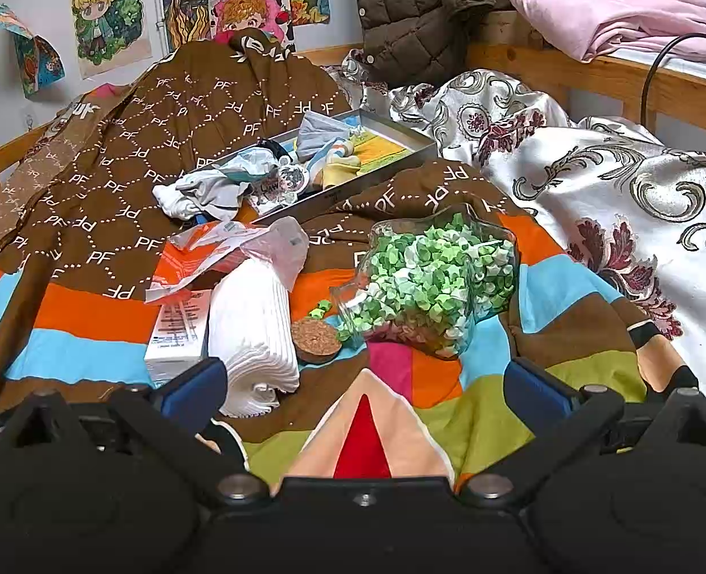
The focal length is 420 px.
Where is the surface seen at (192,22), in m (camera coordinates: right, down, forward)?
(-0.499, -0.799, 1.053)

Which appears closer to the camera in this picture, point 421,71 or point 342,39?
point 421,71

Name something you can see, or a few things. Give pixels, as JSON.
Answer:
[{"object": "shallow metal tray", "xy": [405, 137]}, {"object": "white carton", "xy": [178, 334]}, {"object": "white floral cover", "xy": [684, 237]}, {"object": "torn orange-and-clear wrapper", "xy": [223, 257]}]

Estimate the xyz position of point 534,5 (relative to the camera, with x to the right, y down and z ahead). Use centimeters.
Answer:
(28.3, -45.1, 52.9)

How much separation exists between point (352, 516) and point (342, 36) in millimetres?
1416

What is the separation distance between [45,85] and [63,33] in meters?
0.17

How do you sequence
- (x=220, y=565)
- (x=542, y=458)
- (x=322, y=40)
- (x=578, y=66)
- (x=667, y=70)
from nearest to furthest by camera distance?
(x=220, y=565) → (x=542, y=458) → (x=667, y=70) → (x=578, y=66) → (x=322, y=40)

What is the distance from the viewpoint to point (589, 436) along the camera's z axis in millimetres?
69

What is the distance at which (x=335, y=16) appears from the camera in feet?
3.81

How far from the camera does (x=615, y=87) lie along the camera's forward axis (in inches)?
17.14

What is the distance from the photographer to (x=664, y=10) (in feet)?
1.38

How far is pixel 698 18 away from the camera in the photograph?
1.360ft

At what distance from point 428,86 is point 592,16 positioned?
17.11 inches

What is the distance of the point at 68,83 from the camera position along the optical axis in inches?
39.62

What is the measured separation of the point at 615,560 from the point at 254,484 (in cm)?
5.4

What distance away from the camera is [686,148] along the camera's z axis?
1.132ft

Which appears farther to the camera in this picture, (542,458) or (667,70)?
(667,70)

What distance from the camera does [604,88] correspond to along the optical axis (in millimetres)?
455
